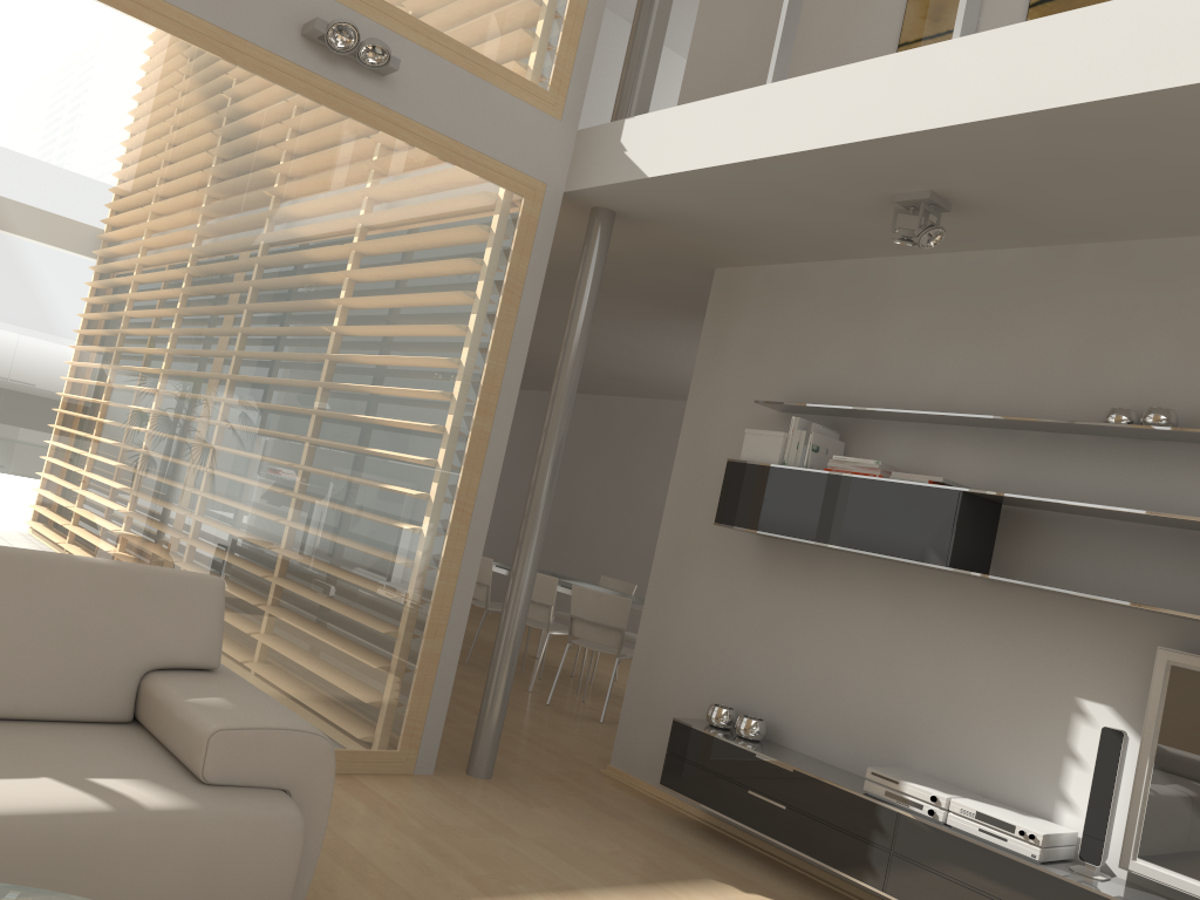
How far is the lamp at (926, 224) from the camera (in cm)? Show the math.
Opposite edges: (925, 190), (925, 249)
True size ≈ 22.2 cm
Size in pixels = 249 - 190 = 59 px
Focal length ≈ 1040 px
Distance from the camera = focal length * true size / size in pixels = 1040 * 22.2 / 59 = 391.3 cm
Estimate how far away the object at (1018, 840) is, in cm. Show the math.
Opposite edges: (946, 824), (1076, 845)
True size ≈ 45.8 cm
Size in pixels = sqrt((1076 - 946)^2 + (845 - 824)^2) = 132 px
Distance from the camera = focal length * true size / size in pixels = 1040 * 45.8 / 132 = 360.8 cm
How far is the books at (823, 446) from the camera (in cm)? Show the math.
Opposite edges: (825, 427), (812, 468)
True size ≈ 19.2 cm
Size in pixels = sqrt((825 - 812)^2 + (468 - 427)^2) = 43 px
Distance from the camera = focal length * true size / size in pixels = 1040 * 19.2 / 43 = 464.4 cm
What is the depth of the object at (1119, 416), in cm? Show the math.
Opposite edges: (1104, 419), (1139, 421)
True size ≈ 12.6 cm
Size in pixels = sqrt((1139 - 1104)^2 + (421 - 419)^2) = 35 px
Distance from the camera = focal length * true size / size in pixels = 1040 * 12.6 / 35 = 374.4 cm
